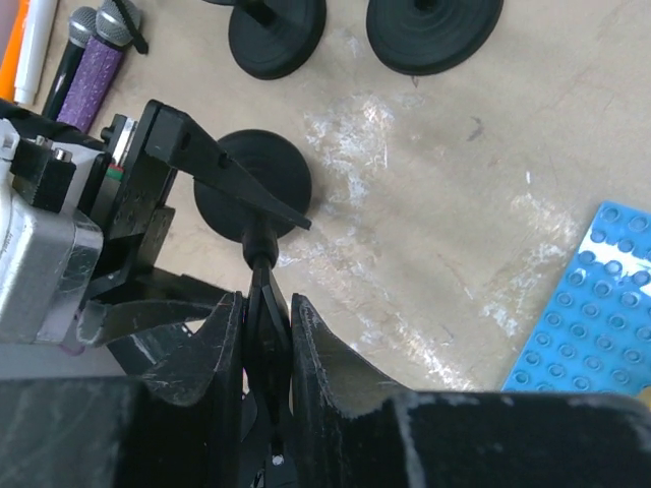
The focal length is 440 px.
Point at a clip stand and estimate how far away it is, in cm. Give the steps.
Pixel: (427, 35)
Edge pixels: (368, 37), (487, 37)
Span in the image = 487 - 368 = 119 px
Real span ≈ 9.8 cm
Depth = focal length × real span / span in the image = 440 × 9.8 / 119 = 36.2 cm
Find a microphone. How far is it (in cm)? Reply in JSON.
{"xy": [104, 55], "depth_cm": 55.3}
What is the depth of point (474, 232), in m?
0.355
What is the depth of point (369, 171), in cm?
40.2
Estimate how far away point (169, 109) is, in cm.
17.9
